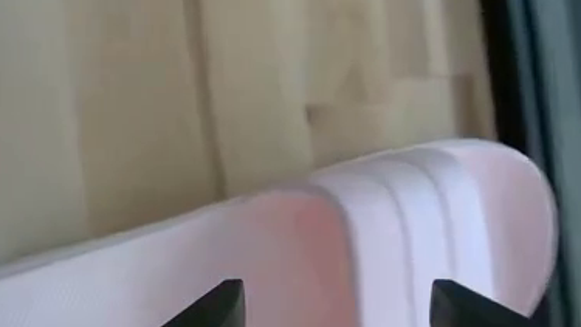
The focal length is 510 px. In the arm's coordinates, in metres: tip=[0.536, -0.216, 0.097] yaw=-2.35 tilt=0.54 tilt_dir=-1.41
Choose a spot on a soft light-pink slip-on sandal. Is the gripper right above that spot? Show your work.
Soft light-pink slip-on sandal: at (338, 242)
Going straight down, the gripper lands at: (278, 283)
Error right in the image ≈ 0.010 m
Error up in the image ≈ 0.013 m
Image right, in the arm's axes = (cos(yaw), sin(yaw)) = (cos(-2.35), sin(-2.35)) = (-0.703, -0.711)
Image up, in the arm's axes = (-sin(yaw), cos(yaw)) = (0.711, -0.703)
Move = error right × image right + error up × image up = 0.010 × (-0.703, -0.711) + 0.013 × (0.711, -0.703) = (0.002, -0.016) m
Goal = tip + move = (0.536, -0.216) + (0.002, -0.016) = (0.538, -0.232) m
Distance to move = √(0.002² + (-0.016)²) = 0.016 m
Lined up (within 0.02 m)? 0.016 < 0.02, so yes
